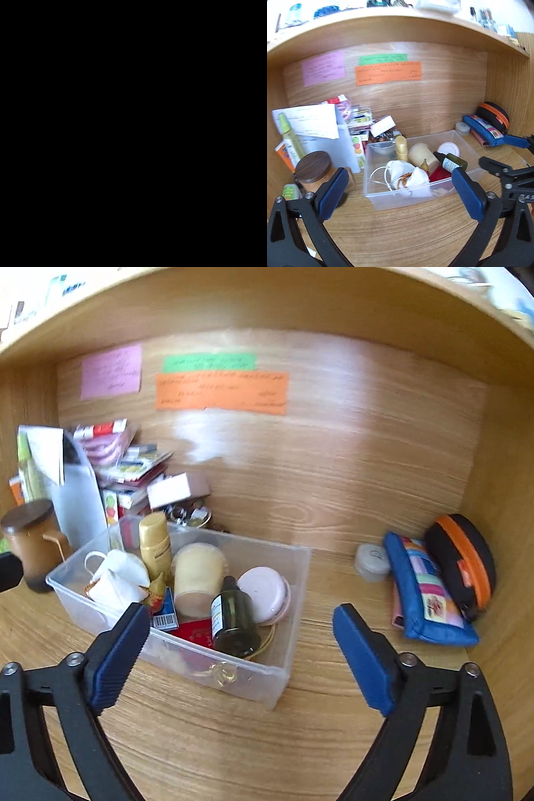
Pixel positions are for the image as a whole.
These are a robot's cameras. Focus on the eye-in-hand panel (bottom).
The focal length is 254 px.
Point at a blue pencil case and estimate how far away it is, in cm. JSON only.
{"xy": [425, 592], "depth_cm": 23.9}
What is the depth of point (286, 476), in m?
0.373
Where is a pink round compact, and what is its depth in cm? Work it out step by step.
Position in the image: (264, 593)
Opposite edges: (255, 567), (279, 619)
Span in pixels = √((279 − 255)² + (619 − 567)²) = 57 px
True span ≈ 6.2 cm
Depth = focal length × true span / span in pixels = 254 × 6.2 / 57 = 27.6 cm
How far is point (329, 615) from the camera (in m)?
0.299
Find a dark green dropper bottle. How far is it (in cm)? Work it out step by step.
Position in the image: (233, 615)
Opposite edges: (211, 619), (253, 615)
Span in pixels = √((253 − 211)² + (619 − 615)²) = 42 px
True span ≈ 3.7 cm
Depth = focal length × true span / span in pixels = 254 × 3.7 / 42 = 22.4 cm
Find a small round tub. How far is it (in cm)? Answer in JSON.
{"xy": [371, 561], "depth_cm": 35.2}
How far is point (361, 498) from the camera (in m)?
0.357
